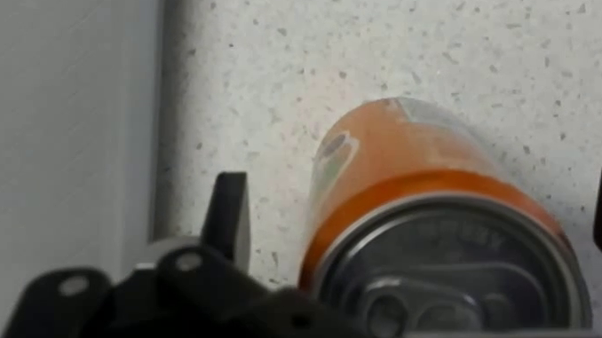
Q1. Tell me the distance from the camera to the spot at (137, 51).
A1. 21.3 centimetres.

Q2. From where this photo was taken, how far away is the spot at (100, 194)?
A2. 22.9 centimetres.

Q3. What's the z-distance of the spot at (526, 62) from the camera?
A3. 21.5 centimetres.

